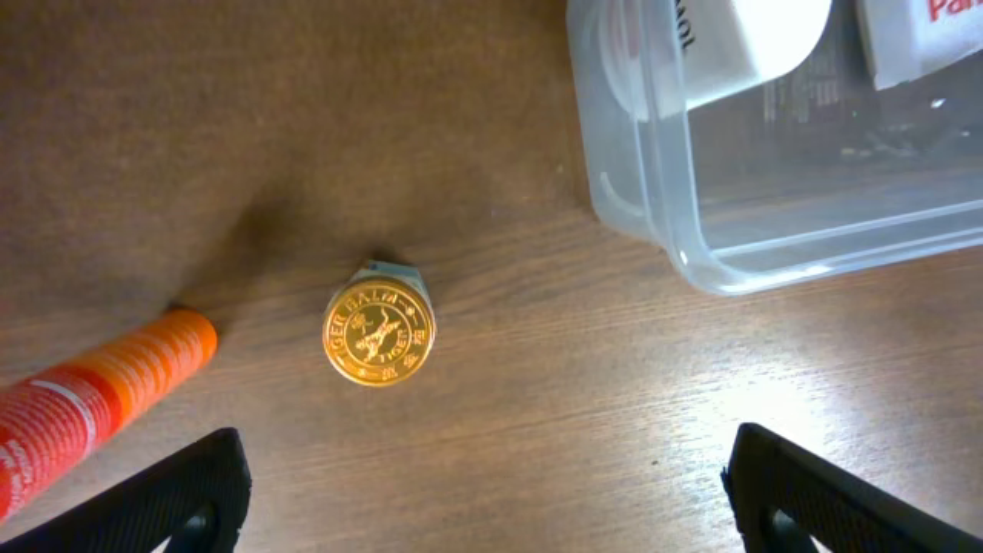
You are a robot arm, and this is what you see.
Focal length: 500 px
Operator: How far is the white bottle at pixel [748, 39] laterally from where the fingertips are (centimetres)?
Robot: 6.8 right
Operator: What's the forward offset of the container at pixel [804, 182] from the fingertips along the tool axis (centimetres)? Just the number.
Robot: 17.0
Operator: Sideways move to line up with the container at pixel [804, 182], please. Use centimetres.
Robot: 15.4 right
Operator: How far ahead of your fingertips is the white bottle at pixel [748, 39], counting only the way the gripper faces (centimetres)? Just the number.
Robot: 7.4
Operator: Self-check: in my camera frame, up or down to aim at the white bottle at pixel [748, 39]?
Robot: up
